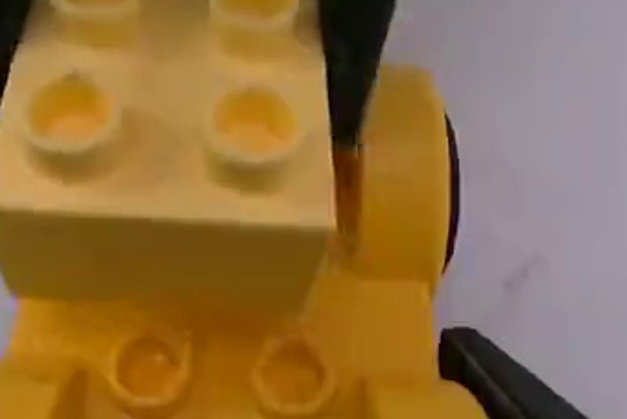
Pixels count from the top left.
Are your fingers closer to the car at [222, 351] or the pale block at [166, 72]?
The car
